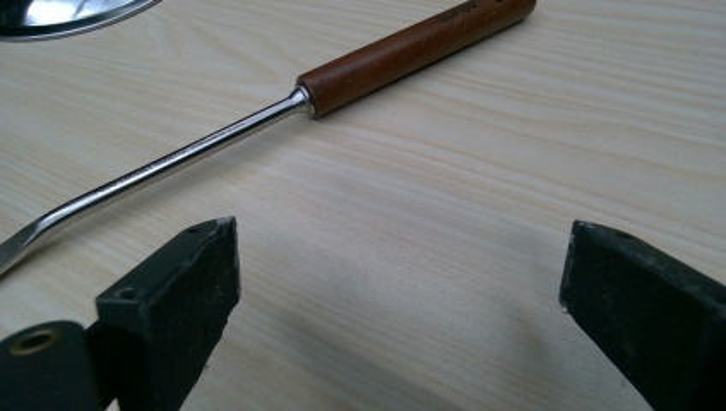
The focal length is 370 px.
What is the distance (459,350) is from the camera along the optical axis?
4.14 inches

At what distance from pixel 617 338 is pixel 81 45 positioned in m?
0.259

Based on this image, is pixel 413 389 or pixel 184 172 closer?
pixel 413 389

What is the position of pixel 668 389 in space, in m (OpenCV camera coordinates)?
(0.052, 0.031, 0.063)

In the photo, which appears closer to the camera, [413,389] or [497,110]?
[413,389]

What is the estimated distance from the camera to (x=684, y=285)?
0.061m

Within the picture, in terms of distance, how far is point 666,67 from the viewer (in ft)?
0.537

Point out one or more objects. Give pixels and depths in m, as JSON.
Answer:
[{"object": "steel shaft", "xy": [163, 168], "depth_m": 0.134}]

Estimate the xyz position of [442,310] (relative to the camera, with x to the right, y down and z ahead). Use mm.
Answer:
(24, 31, 111)

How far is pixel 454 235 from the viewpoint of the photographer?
0.124 m

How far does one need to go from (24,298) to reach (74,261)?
0.056ft

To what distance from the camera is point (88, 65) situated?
0.185 metres

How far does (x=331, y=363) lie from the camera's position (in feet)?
0.344

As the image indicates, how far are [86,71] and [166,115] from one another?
2.40 inches

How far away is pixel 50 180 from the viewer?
0.481 ft

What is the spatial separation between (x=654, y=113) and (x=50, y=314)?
231 millimetres

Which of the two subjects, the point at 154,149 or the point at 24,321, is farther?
the point at 154,149

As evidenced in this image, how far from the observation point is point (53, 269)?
0.125 m
